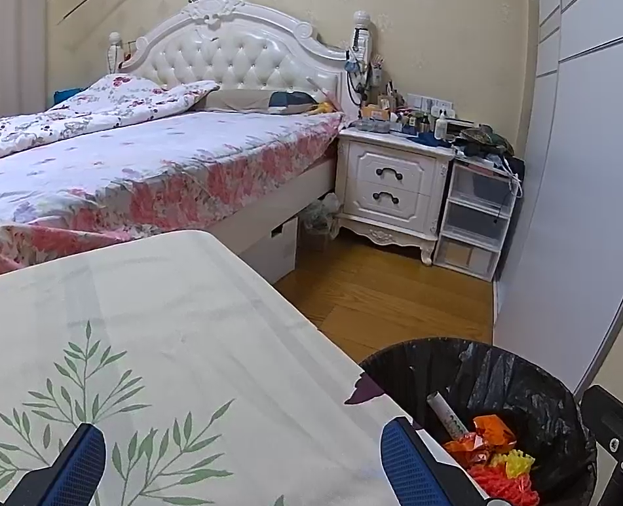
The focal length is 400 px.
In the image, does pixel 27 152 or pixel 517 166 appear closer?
pixel 27 152

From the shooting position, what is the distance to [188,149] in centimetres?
105.9

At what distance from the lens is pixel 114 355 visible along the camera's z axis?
0.264m

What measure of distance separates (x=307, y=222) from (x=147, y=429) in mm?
1580

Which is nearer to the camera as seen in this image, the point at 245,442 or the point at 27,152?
the point at 245,442

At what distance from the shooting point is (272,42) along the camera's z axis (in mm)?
2131

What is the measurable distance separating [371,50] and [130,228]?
1.799 meters

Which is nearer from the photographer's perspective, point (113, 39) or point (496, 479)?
point (496, 479)

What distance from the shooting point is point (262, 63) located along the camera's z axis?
218.8 centimetres

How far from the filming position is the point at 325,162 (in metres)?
1.775

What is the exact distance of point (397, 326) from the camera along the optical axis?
144.1cm

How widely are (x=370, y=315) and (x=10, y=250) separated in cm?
123.5

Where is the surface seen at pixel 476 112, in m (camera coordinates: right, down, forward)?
(0.905, -0.777, 1.961)

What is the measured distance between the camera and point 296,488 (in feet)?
0.609

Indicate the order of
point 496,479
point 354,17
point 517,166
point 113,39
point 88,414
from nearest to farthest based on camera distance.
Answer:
point 88,414, point 496,479, point 517,166, point 354,17, point 113,39

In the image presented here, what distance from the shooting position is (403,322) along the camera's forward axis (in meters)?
1.473

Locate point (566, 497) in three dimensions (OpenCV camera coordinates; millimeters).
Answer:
(253, 206, 268)

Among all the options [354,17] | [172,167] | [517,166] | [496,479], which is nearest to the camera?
[496,479]

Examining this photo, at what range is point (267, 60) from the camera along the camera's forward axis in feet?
7.122

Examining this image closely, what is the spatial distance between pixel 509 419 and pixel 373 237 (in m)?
1.619

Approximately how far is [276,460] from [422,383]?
264mm

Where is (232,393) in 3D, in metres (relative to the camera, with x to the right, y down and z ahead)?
(-0.050, 0.090, 0.244)

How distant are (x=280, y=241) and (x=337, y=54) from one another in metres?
1.197
